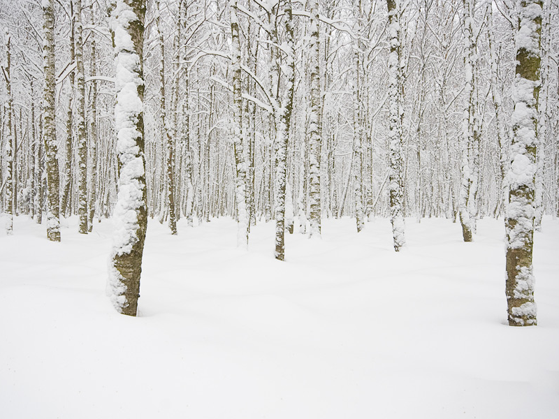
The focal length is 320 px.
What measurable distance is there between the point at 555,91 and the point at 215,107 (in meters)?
23.2

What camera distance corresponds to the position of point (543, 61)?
12.8 meters

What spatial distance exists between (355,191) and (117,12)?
511 inches

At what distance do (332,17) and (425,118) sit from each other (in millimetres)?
15046

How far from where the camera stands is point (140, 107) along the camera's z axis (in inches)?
165

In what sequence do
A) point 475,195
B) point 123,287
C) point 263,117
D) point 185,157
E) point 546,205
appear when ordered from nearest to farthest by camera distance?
point 123,287, point 475,195, point 185,157, point 263,117, point 546,205

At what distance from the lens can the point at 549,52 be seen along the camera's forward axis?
13.6m

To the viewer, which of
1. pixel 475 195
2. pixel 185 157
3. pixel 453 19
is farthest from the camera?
pixel 185 157

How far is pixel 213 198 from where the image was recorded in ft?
99.6

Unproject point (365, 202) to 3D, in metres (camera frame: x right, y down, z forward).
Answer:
(5.79, -0.51, 22.09)

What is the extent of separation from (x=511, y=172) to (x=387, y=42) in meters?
16.7

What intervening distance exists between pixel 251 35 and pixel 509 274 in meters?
19.0

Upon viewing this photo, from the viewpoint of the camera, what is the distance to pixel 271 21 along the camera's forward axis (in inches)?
407

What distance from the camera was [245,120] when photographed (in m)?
13.3

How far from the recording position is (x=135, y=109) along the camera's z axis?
4.14m

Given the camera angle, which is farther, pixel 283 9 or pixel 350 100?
pixel 350 100

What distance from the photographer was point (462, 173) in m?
11.6

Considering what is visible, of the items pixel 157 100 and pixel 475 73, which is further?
pixel 157 100

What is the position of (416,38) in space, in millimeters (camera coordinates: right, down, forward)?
(9020, -11334, 21763)

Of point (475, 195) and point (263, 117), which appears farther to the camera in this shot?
point (263, 117)

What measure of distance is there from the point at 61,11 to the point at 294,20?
1318cm

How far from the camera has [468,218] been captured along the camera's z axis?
11043 mm

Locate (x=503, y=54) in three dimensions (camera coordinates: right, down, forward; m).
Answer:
(13.66, -9.47, 20.22)
